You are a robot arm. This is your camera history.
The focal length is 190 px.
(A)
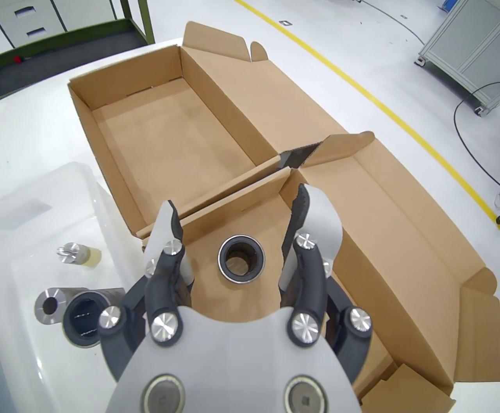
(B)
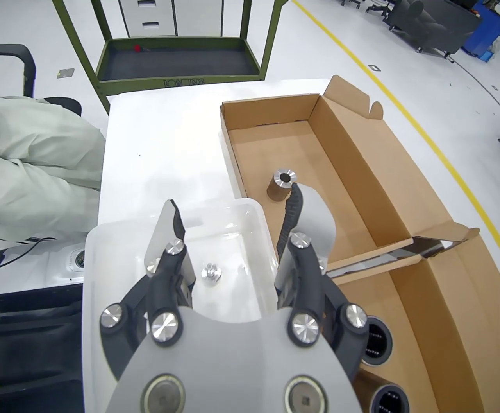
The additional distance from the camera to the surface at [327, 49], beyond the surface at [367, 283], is 158.9 cm.
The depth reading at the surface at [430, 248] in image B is 24.6 cm.
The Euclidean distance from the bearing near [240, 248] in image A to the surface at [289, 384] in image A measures 18.4 cm.
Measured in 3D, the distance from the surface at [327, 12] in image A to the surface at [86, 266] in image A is 325.4 cm.
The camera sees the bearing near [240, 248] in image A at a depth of 22.9 cm.
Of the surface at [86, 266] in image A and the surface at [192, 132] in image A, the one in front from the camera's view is the surface at [86, 266] in image A.
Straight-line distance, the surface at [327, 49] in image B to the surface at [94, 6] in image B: 206.4 cm.
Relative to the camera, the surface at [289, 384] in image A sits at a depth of 4.6 cm.
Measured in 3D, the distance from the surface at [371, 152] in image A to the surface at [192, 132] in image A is 36.2 cm.
